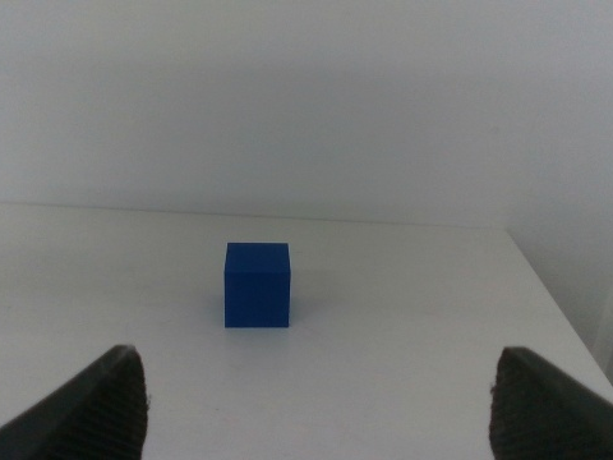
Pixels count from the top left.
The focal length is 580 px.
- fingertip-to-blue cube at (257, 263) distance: 32.3 centimeters.
